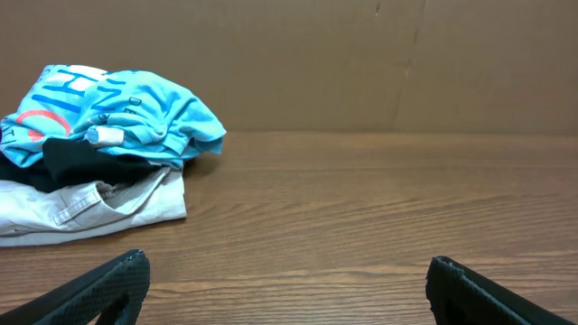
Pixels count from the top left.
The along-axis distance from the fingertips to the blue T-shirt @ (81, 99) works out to 0.285 m.
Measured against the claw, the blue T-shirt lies left.
